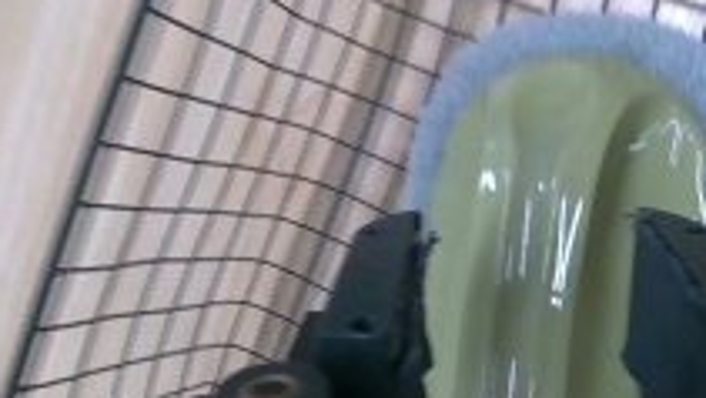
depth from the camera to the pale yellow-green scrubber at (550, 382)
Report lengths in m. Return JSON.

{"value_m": 0.120}

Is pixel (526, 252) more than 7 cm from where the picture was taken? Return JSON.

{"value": true}

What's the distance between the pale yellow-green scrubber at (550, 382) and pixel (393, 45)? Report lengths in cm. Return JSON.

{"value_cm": 11.1}

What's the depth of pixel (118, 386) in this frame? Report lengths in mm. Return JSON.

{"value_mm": 243}

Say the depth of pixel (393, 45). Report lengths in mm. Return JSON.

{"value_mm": 201}

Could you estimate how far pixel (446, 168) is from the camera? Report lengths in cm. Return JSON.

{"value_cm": 15.2}

